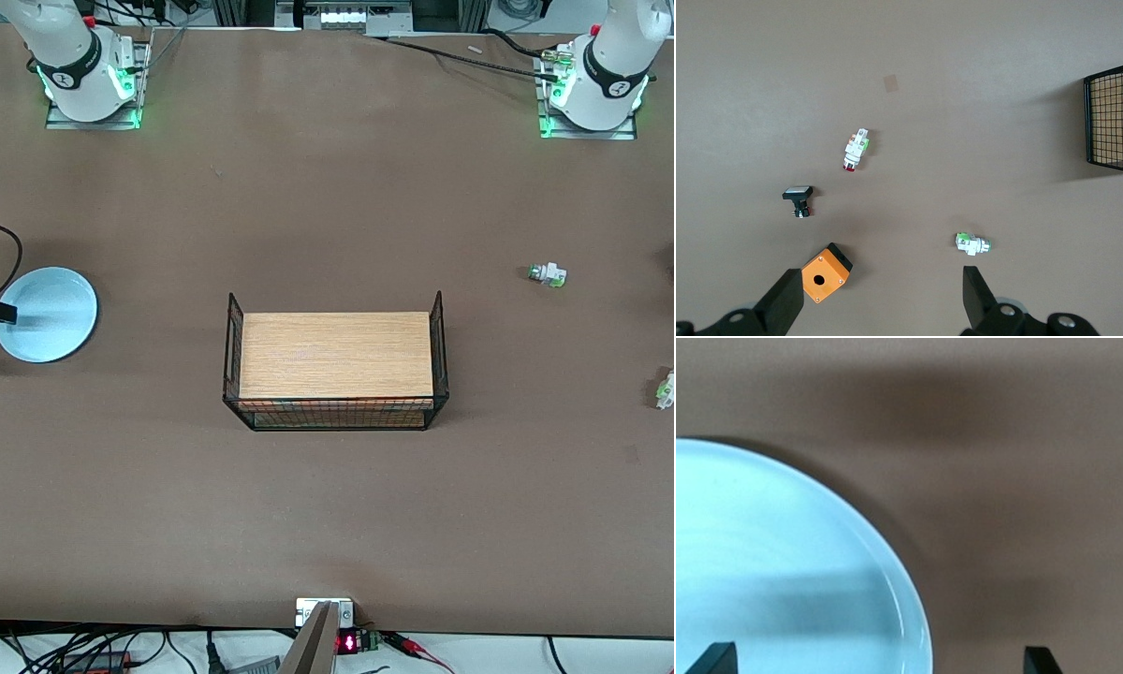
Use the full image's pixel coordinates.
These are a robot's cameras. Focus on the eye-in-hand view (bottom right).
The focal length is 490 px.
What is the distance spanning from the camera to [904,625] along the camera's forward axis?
206 millimetres

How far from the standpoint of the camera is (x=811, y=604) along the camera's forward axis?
8.13 inches

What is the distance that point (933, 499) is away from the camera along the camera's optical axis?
0.630 ft

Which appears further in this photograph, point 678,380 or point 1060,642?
point 1060,642

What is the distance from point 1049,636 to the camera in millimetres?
211

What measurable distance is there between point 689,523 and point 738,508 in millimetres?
21

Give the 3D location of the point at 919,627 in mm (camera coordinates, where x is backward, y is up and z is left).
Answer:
(-201, -50, -8)

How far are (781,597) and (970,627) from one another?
0.081 metres

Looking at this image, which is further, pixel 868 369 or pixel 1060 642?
pixel 1060 642

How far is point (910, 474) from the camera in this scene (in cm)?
18.9

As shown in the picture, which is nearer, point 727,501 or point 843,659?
point 727,501

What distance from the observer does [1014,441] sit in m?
0.183

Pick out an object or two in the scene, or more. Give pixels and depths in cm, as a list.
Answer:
- plate (688, 592): 20.6 cm

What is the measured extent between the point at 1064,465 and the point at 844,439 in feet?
0.280

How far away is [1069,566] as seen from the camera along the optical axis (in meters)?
0.200

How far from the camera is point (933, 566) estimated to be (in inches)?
7.94

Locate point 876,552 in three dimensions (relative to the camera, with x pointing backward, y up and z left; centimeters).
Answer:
(-19.3, -1.8, 0.9)

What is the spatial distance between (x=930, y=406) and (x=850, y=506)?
1.88 inches
